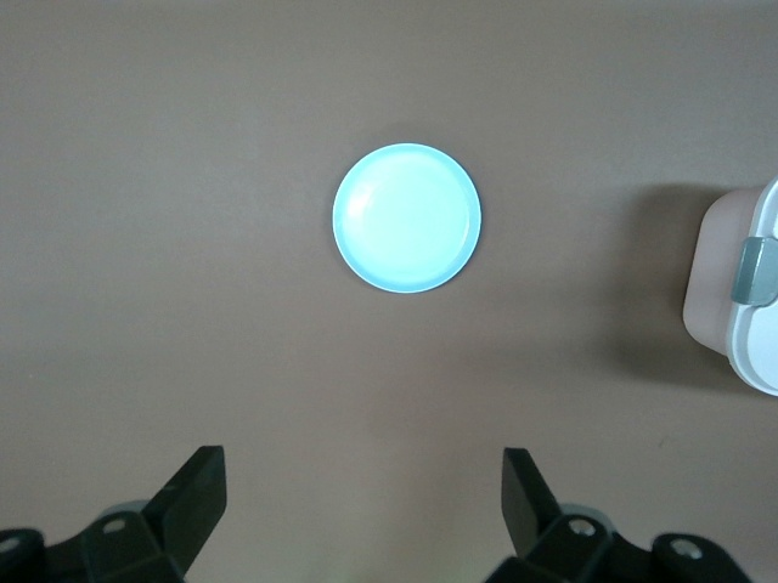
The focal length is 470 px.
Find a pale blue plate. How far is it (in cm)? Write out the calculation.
Location: (406, 211)
Edge pixels: (407, 143), (407, 292)
Size in the image = 292 − 143 = 149 px
True size ≈ 18.5 cm
Distance from the camera = focal length × true size / size in the image = 470 × 18.5 / 149 = 58.4 cm
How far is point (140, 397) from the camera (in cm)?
66.0
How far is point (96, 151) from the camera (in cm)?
61.5
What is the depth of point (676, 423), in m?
0.629
